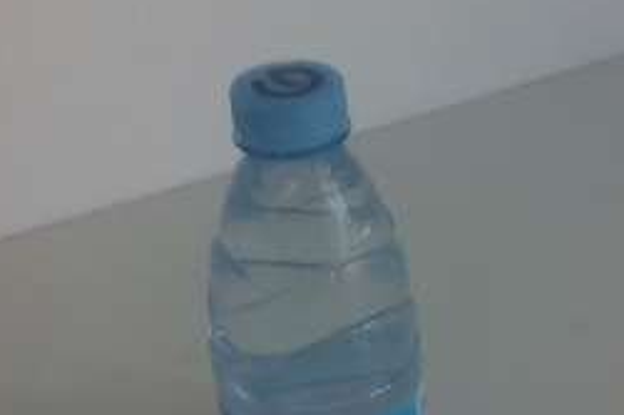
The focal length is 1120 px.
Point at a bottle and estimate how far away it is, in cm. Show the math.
Location: (316, 369)
Endpoints: (209, 325), (412, 300)
Size in the image = √((412 - 209)² + (325 - 300)²) = 205 px
True size ≈ 6.3 cm
Depth = focal length × true size / size in the image = 1120 × 6.3 / 205 = 34.4 cm
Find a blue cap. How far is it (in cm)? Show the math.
Location: (289, 100)
Endpoints: (234, 115), (345, 101)
Size in the image = √((345 - 234)² + (115 - 101)²) = 112 px
True size ≈ 3.0 cm
Depth = focal length × true size / size in the image = 1120 × 3.0 / 112 = 30.0 cm
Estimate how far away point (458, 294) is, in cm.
51.6
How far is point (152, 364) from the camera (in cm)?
48.4
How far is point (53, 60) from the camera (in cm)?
54.3
